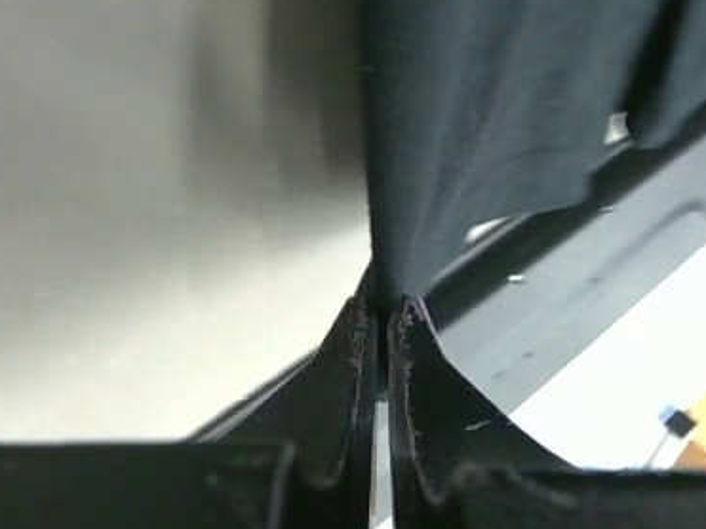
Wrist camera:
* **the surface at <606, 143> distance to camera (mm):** 252
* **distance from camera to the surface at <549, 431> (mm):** 448
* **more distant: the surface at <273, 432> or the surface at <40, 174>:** surface at <40, 174>
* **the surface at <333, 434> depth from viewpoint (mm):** 83
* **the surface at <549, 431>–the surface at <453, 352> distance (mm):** 201
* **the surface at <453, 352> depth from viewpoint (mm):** 277
